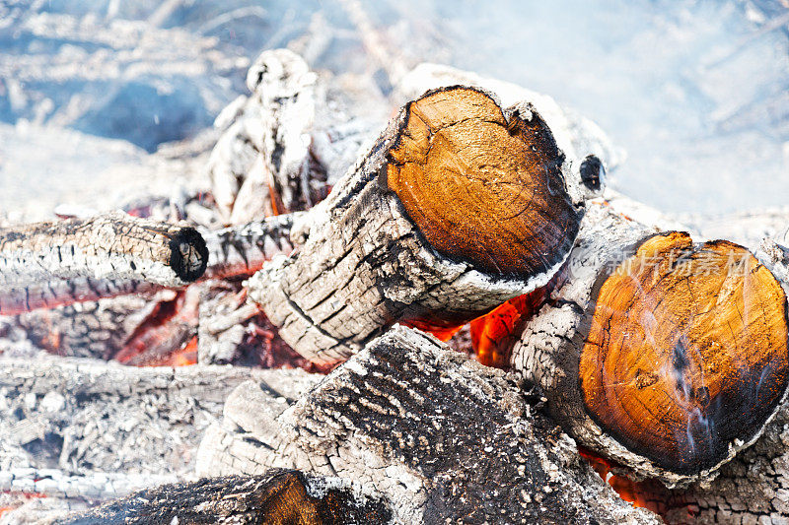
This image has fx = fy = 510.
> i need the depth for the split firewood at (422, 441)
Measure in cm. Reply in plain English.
About 31.8 cm from the camera.
